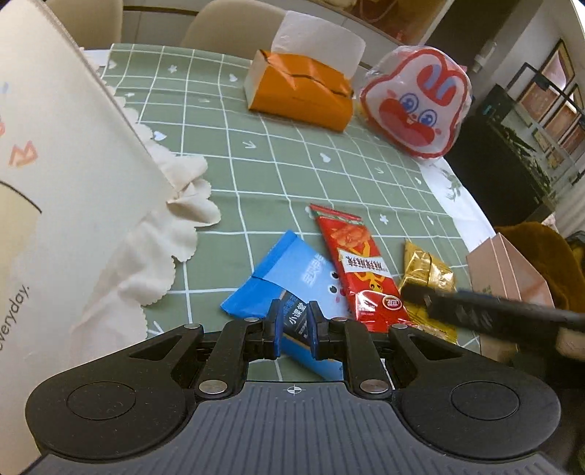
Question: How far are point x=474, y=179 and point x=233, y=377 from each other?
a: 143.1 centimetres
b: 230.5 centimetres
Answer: b

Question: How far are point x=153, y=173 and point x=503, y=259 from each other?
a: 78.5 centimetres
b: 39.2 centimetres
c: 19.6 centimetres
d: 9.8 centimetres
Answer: b

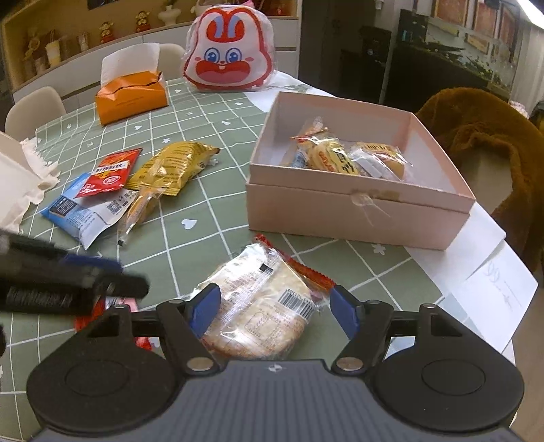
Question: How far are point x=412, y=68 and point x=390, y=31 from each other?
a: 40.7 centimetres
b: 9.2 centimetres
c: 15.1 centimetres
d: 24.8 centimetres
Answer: a

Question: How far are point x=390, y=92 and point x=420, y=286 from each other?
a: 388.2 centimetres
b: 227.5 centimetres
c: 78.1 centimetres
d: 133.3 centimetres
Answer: b

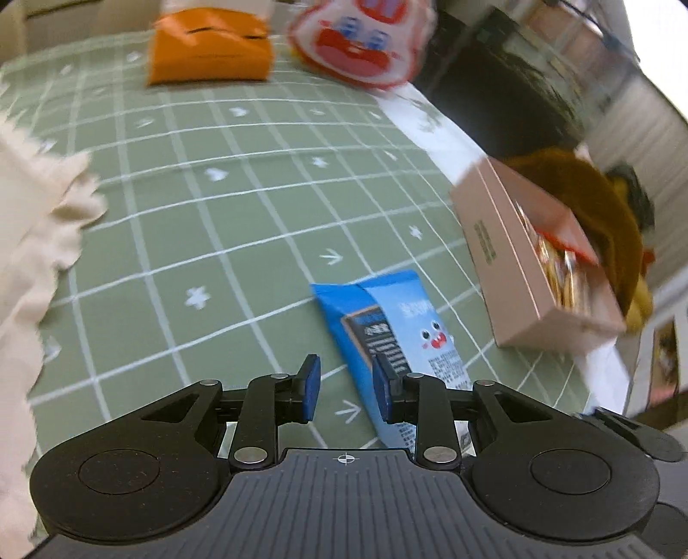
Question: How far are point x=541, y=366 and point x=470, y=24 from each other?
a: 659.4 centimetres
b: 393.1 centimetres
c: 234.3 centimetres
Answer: c

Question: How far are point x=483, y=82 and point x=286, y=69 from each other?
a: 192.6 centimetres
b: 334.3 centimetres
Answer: a

